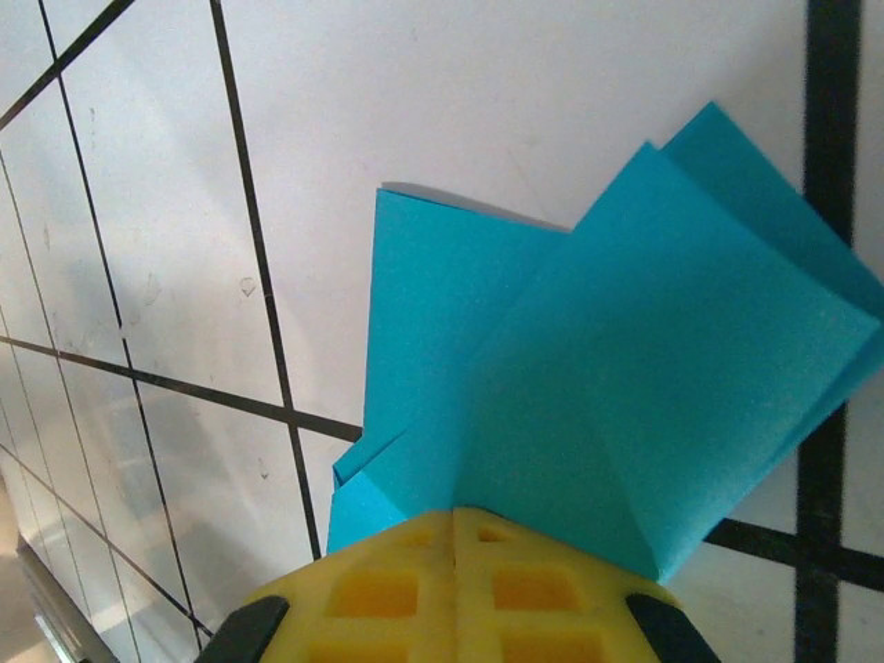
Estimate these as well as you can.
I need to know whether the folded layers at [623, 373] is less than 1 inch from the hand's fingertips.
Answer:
no
